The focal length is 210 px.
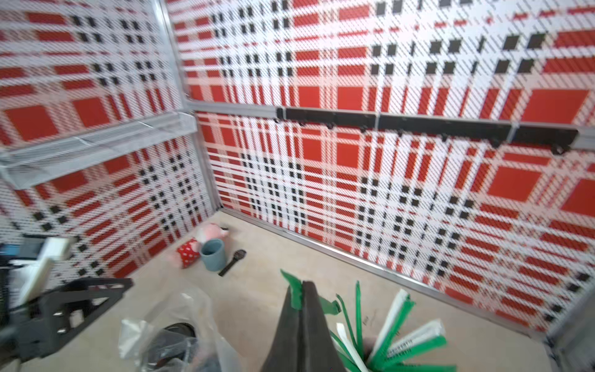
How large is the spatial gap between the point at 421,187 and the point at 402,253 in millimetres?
233

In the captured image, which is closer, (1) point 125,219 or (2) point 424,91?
(2) point 424,91

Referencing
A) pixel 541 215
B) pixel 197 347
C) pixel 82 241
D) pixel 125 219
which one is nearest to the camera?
pixel 197 347

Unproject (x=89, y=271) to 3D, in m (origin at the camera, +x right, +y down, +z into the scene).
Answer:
(-0.671, 0.263, 0.661)

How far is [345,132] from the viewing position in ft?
1.87

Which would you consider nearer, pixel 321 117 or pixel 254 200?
pixel 321 117

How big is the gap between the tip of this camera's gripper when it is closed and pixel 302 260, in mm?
659

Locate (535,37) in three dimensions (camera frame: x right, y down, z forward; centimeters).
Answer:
(37.8, -21.8, 33.2)

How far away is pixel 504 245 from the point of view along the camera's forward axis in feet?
1.62

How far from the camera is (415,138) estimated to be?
0.49m

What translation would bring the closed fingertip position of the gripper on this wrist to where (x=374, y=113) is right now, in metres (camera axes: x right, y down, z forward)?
(0.170, -0.198, 0.378)

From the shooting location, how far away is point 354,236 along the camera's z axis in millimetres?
731

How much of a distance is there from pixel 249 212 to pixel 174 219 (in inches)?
12.26

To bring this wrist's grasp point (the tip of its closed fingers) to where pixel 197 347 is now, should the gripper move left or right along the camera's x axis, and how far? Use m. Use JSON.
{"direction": "left", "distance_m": 0.164}

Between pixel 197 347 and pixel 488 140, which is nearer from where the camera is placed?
pixel 197 347

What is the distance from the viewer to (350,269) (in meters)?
0.68

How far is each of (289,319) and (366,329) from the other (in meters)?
0.57

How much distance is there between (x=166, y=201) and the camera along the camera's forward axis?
0.84m

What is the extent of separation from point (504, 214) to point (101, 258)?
3.746 feet

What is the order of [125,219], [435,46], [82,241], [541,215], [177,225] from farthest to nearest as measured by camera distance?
[177,225] > [125,219] > [82,241] > [541,215] > [435,46]

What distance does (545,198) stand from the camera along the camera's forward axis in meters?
0.41

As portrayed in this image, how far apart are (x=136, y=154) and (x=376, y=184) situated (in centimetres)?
79.7

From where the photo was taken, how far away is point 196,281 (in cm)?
67.5

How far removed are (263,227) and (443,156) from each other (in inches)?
26.93

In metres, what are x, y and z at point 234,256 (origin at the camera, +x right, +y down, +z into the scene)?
(-0.233, 0.244, 0.744)

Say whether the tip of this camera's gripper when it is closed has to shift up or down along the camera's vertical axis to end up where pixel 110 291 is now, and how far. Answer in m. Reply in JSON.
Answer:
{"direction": "down", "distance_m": 0.101}

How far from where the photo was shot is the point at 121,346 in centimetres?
31.0
